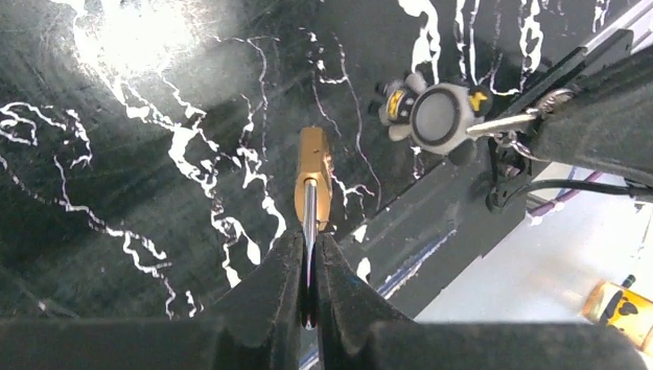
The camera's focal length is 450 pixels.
Which is closer: point (63, 187), point (113, 279)? Reply in plain English. Point (63, 187) is nearer.
Point (278, 93) is less than 40 cm from camera, true? yes
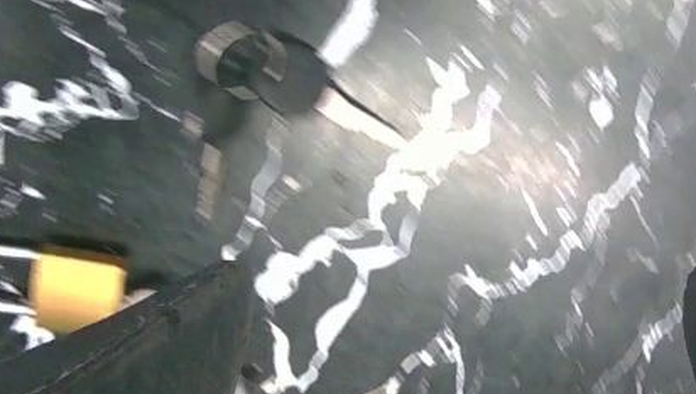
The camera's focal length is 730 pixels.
Which is closer: point (102, 374), point (217, 156)? Reply in plain English. Point (102, 374) is nearer.
Point (641, 71) is less than 10 cm from camera, true? no
